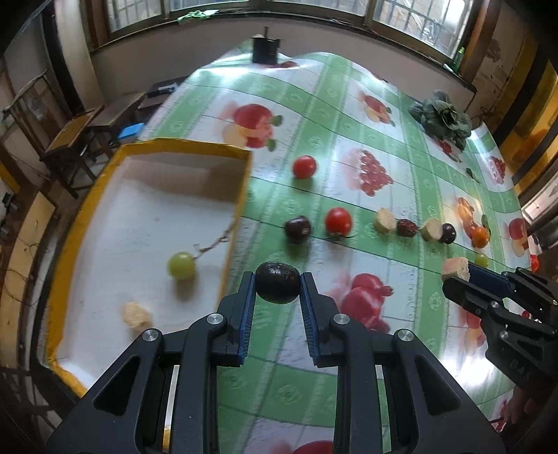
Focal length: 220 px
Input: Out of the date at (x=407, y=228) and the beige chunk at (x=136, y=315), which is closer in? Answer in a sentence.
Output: The beige chunk is closer to the camera.
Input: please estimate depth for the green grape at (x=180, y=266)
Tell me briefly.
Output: Maybe 17.8 cm.
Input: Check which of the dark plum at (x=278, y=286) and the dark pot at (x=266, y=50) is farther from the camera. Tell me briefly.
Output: The dark pot.
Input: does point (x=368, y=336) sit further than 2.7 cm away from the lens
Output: yep
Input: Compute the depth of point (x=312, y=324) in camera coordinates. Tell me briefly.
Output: About 8.0 cm from the camera.
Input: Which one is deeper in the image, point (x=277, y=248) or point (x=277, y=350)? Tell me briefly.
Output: point (x=277, y=248)
